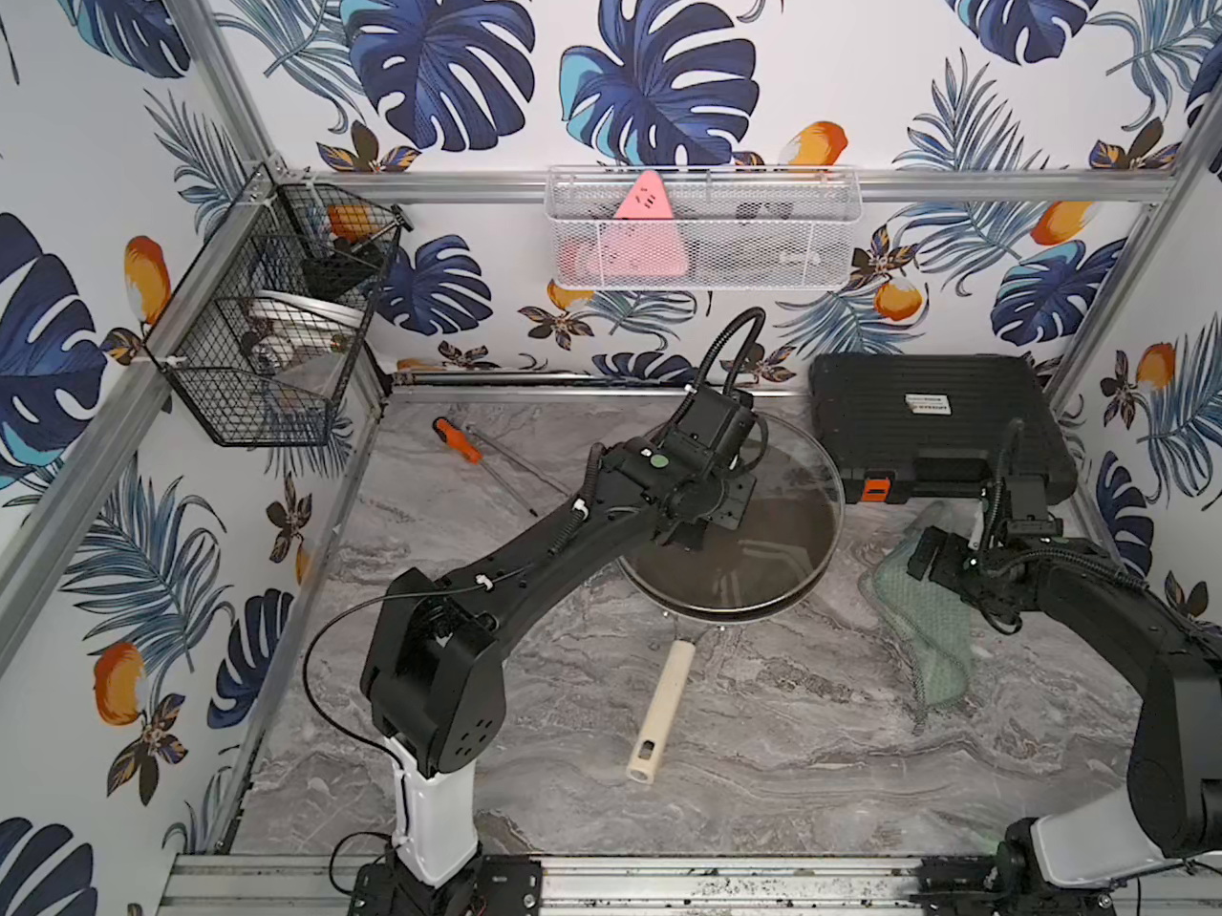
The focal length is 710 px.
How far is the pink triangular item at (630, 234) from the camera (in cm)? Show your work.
Real size ≈ 10.6 cm
Endpoints: (630, 191), (630, 278)
Size in pixels = 278 - 191 = 87 px
Distance = focal length * real size / size in pixels = 710 * 10.6 / 87 = 86.5 cm
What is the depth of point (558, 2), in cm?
79.1
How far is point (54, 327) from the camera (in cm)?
62.4
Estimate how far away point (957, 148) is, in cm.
93.0
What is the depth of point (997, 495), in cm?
74.6
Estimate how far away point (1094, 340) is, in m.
1.13
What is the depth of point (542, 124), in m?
0.90
